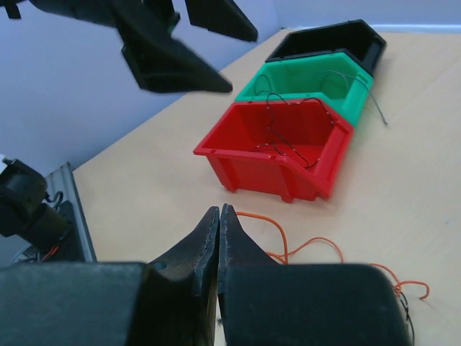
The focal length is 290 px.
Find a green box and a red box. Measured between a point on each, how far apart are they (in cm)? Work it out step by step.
Green box: at (307, 77), depth: about 47.9 cm
Red box: at (281, 148), depth: about 43.9 cm
Gap in the image plane: about 13.4 cm
Depth gap = 47.9 - 43.9 = 4.0 cm
Straight-line distance = sqrt(gap in the image plane^2 + depth gap^2) = sqrt(13.4^2 + 4.0^2) = 14.0 cm
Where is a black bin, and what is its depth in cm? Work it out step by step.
Location: (353, 37)
Edges: (286, 37), (384, 49)
Apparent size = sqrt((384 - 286)^2 + (49 - 37)^2) = 99 px
Real size: about 18.2 cm
Distance = focal length * real size / apparent size = 290 * 18.2 / 99 = 53.3 cm
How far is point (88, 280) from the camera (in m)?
0.03
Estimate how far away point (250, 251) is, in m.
0.09
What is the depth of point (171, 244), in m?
0.39
